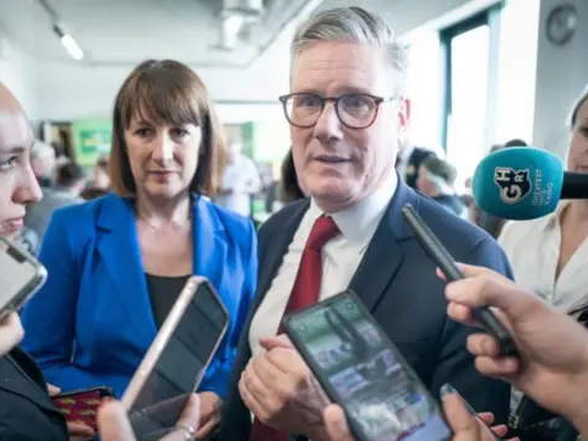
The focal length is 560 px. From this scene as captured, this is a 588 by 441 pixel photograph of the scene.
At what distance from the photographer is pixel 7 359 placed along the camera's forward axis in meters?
0.96

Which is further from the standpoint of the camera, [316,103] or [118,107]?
[118,107]

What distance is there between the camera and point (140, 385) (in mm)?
815

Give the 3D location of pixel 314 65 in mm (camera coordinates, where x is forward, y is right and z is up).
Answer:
(1135, 41, 313)

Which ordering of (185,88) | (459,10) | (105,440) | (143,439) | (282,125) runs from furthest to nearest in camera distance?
(282,125) → (459,10) → (185,88) → (143,439) → (105,440)

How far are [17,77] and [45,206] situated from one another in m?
5.45

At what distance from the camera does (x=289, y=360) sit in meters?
0.93

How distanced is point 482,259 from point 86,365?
102 cm

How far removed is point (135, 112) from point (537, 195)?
1099 mm

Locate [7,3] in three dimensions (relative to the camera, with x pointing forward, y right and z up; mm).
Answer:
(5772, -2924, 2223)

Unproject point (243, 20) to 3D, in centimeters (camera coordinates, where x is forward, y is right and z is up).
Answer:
(635, -57, 226)

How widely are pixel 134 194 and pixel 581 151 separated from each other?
4.35 feet

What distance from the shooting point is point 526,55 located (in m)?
3.78

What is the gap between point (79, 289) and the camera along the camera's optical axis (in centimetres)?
150

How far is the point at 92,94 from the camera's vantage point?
911 centimetres

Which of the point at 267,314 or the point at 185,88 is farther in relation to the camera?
the point at 185,88

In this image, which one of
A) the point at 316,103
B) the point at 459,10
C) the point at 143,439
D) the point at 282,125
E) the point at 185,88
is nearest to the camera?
the point at 143,439

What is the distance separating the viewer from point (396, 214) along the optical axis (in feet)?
3.89

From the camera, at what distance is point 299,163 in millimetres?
1208

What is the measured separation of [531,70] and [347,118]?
300cm

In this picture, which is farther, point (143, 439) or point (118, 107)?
point (118, 107)

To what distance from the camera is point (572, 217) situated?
173cm

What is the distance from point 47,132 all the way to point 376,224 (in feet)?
27.8
